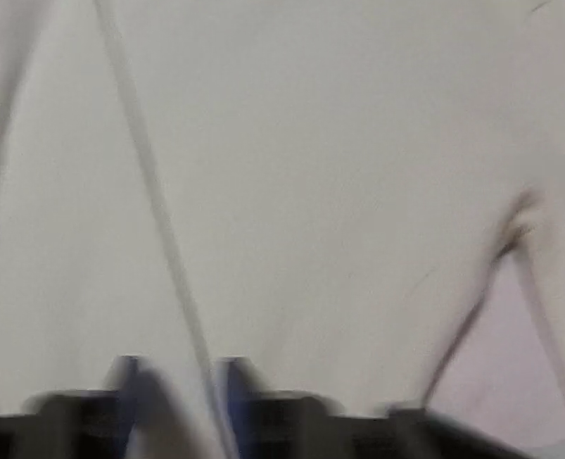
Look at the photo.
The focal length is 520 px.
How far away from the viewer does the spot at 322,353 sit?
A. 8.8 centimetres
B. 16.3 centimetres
B
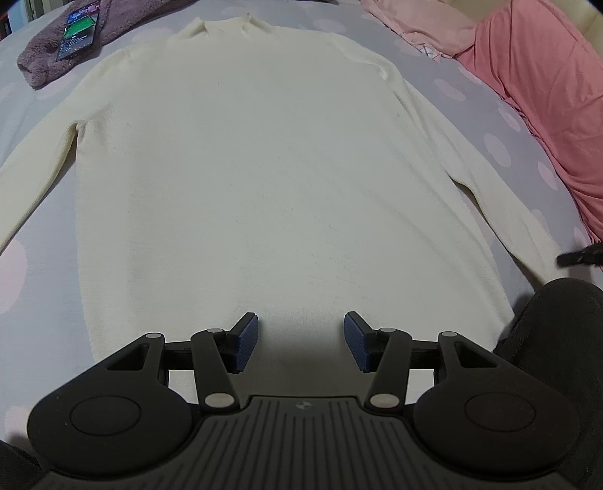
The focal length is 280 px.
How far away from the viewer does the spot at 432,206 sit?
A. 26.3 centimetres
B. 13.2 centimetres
A
